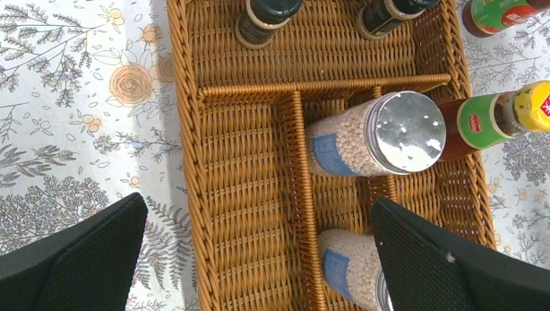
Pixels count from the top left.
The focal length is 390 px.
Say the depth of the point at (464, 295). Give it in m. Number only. 0.084
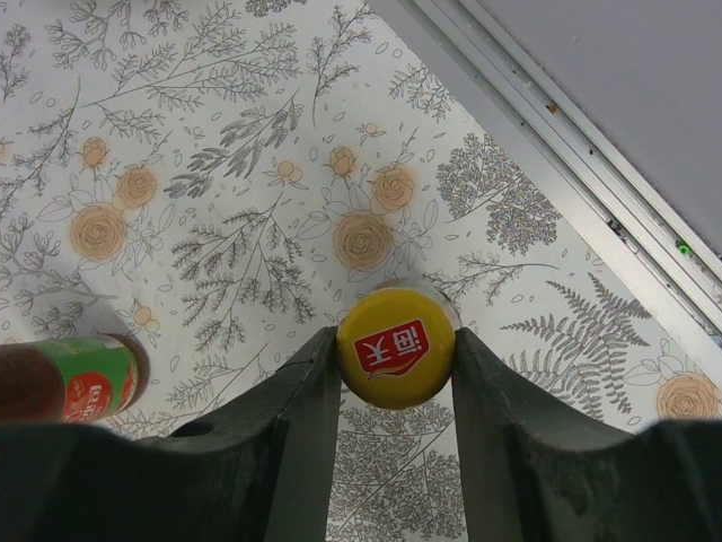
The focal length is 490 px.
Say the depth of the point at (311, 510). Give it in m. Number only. 0.095
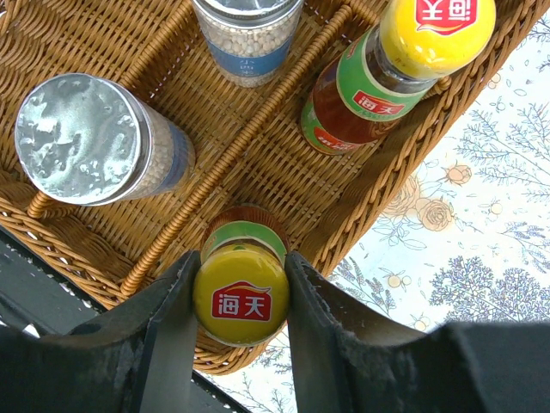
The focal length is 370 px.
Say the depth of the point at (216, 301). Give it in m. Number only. 0.118
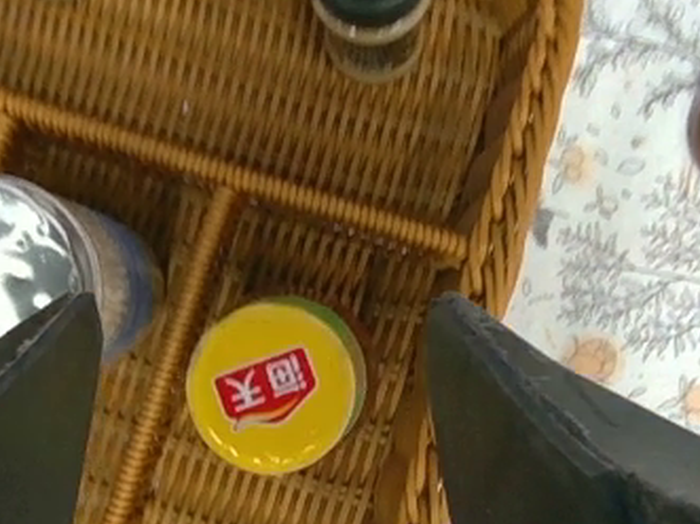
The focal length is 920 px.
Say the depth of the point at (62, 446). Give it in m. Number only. 0.123
